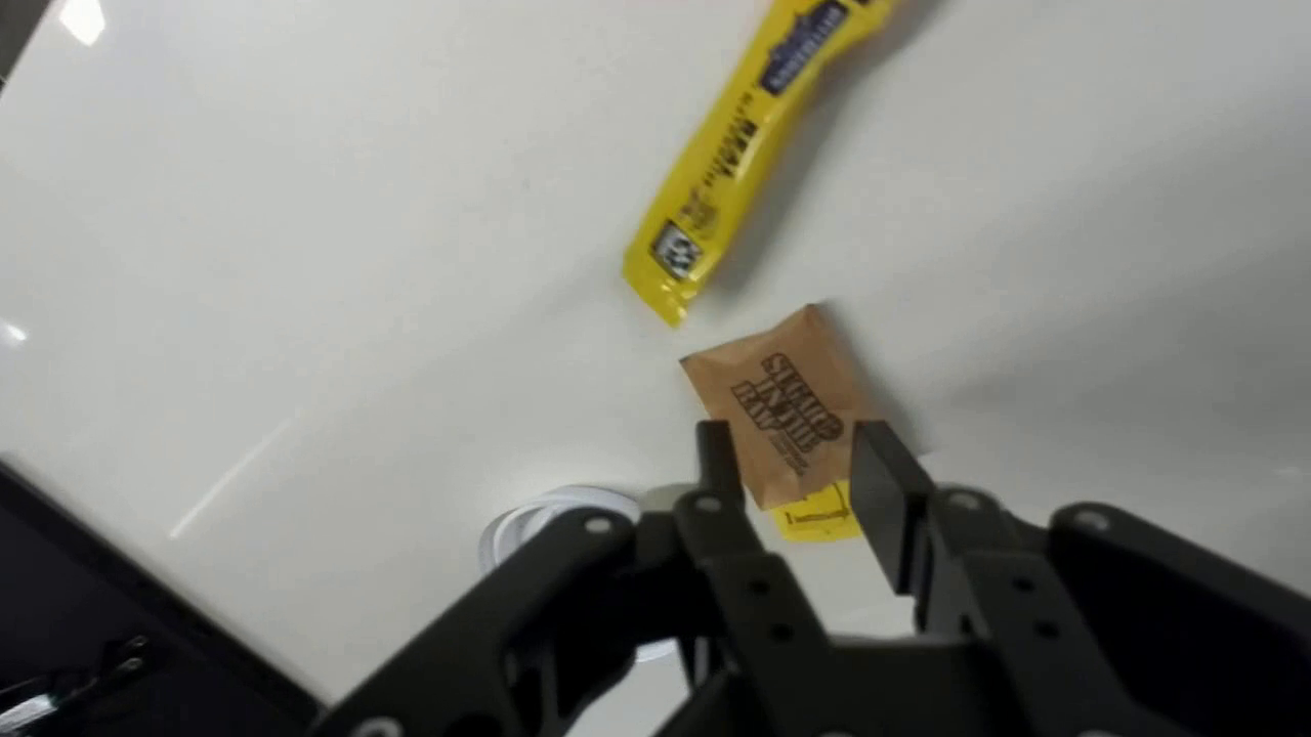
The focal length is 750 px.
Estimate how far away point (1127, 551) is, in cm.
11.1
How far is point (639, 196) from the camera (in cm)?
22.1
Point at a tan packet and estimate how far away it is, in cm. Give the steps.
Position in the image: (775, 382)
Opposite edges: (753, 335), (828, 485)
Size in pixels = √((828 - 753)² + (485 - 335)²) = 168 px
True size ≈ 5.3 cm
Depth = focal length · true size / size in pixels = 750 · 5.3 / 168 = 23.7 cm
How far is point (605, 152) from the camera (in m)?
0.22
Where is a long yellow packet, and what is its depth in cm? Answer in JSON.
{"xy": [812, 29], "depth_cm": 17.8}
